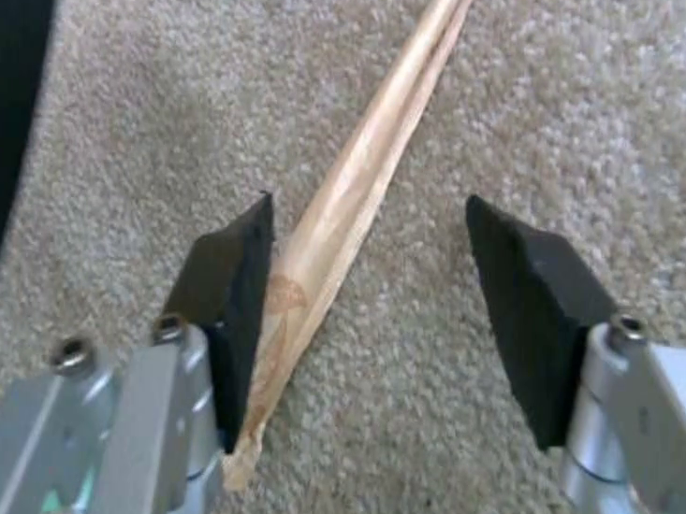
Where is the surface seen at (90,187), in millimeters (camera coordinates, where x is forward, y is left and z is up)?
(203, 114, 24)

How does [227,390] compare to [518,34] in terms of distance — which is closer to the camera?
[227,390]

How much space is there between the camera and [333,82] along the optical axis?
0.577 ft

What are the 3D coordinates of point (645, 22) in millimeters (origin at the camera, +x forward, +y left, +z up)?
(140, -93, 54)

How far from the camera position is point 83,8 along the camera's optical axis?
25.1cm

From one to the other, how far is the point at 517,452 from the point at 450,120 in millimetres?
80

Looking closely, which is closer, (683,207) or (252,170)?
(683,207)

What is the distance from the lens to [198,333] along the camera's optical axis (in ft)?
0.264

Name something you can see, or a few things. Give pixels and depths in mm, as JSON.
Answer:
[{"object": "stick", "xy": [371, 169], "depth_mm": 154}]

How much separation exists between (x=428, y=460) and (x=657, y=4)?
0.126m

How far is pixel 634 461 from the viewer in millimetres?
72

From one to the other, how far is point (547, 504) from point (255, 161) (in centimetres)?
12.9

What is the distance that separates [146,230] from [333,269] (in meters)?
0.085

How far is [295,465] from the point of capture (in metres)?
0.140

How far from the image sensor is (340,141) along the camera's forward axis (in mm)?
167

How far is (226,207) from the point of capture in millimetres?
175

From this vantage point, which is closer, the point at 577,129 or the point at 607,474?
the point at 607,474

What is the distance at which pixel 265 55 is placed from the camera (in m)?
0.191
